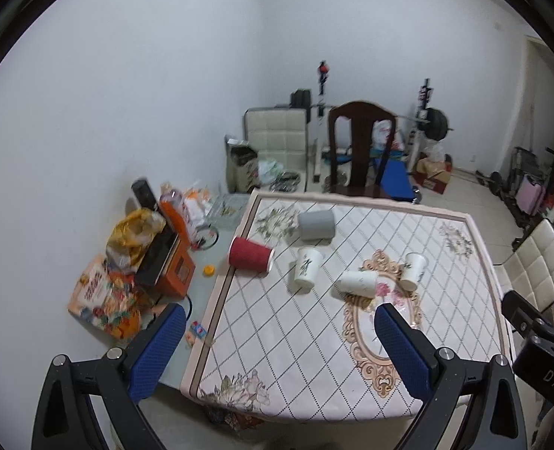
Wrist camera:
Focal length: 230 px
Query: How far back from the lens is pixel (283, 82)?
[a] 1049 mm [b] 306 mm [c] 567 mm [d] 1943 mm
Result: [d] 1943 mm
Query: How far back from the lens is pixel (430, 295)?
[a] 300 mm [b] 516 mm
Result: [b] 516 mm
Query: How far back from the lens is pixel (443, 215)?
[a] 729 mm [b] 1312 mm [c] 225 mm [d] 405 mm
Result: [a] 729 mm
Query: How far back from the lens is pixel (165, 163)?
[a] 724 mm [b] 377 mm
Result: [a] 724 mm
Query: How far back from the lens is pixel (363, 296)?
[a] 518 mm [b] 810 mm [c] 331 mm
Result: [a] 518 mm
